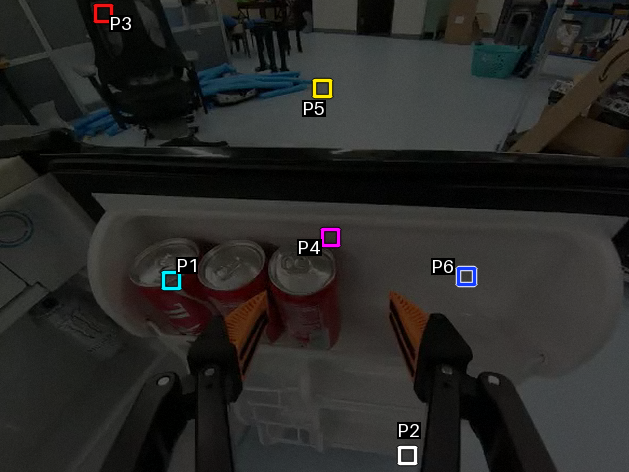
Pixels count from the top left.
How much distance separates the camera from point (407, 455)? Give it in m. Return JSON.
{"answer_m": 0.60}
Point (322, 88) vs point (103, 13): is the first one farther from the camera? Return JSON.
{"answer": true}
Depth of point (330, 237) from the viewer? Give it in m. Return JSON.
{"answer_m": 0.21}
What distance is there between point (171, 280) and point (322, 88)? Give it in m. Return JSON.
{"answer_m": 3.46}
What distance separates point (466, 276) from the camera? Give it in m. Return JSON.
{"answer_m": 0.22}
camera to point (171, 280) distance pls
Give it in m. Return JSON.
{"answer_m": 0.20}
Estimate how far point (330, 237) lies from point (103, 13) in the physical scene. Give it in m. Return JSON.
{"answer_m": 1.79}
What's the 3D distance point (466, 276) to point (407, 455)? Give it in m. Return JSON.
{"answer_m": 0.65}
